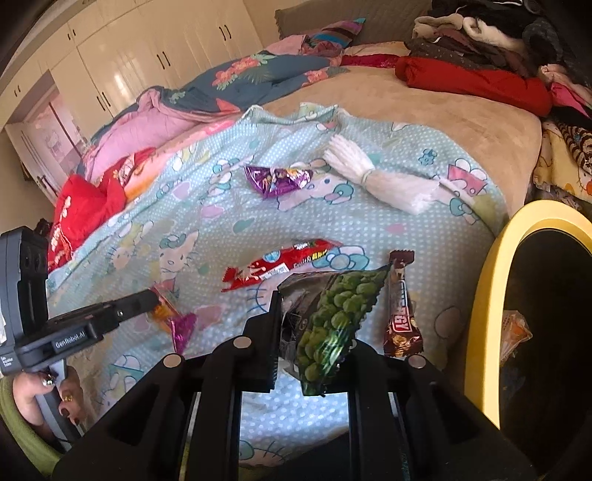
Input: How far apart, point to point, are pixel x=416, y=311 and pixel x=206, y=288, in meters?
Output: 0.198 meters
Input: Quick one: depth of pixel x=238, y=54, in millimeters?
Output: 2013 millimeters from the camera.
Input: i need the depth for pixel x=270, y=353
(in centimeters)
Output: Its depth is about 7.1 centimeters.
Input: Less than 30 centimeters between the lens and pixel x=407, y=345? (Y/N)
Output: Y
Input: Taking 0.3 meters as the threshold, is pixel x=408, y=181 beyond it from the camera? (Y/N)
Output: N
